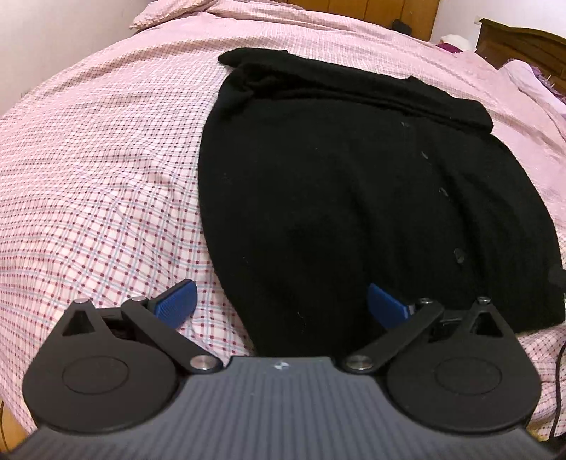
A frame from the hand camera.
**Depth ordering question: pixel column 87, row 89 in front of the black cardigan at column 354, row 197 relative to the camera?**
No.

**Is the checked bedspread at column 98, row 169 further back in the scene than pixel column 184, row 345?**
Yes.

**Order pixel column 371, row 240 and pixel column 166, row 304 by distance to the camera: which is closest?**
Pixel column 166, row 304 is the nearer one.

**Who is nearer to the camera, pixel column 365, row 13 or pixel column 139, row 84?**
Pixel column 139, row 84, by the look of it.

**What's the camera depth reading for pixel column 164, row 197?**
Roughly 17.2 centimeters from the viewpoint.

